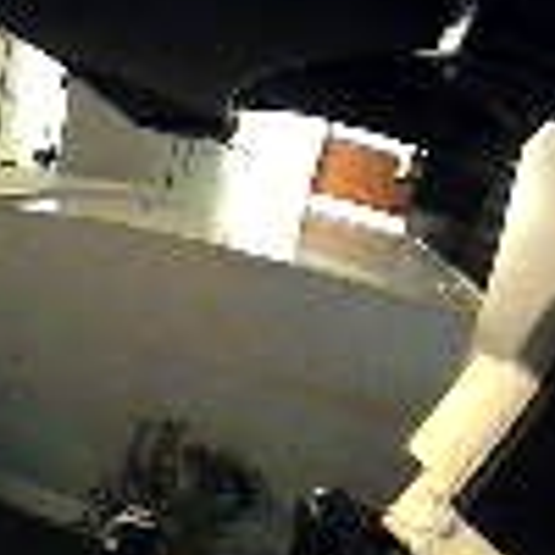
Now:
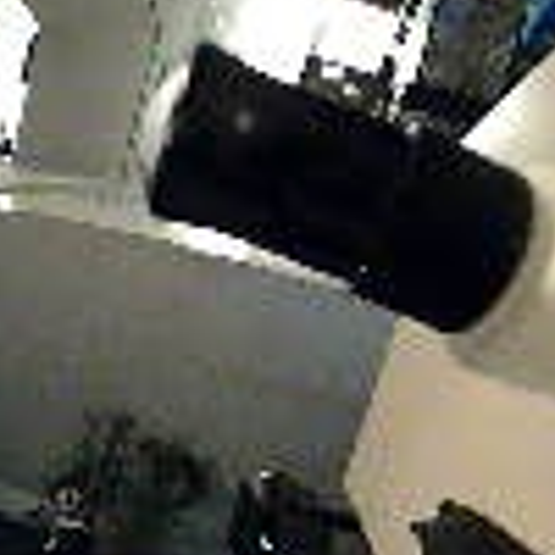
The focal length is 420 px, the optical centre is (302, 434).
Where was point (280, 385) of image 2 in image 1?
[333, 392]
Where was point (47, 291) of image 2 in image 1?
[92, 295]
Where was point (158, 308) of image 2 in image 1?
[206, 311]
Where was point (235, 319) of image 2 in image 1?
[287, 323]
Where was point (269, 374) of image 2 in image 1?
[321, 380]
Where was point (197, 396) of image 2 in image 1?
[246, 403]
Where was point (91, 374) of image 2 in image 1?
[137, 380]
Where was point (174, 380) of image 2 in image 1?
[223, 386]
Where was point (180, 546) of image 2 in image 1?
out of view
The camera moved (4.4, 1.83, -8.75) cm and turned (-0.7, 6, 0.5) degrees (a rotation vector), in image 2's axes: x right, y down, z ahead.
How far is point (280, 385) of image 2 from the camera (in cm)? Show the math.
Same point in image 1: (333, 392)
Lens distortion: small
Without the rotation = (333, 392) rotated by (0.7, -6, -0.5) degrees = (289, 387)
Disparity in x = 289 - 280 = 9 px, too small to triangulate
Depth: about 203.6 cm
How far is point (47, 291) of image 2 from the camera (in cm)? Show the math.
Same point in image 1: (92, 295)
Lens distortion: too large to triangulate
Depth: about 183.1 cm
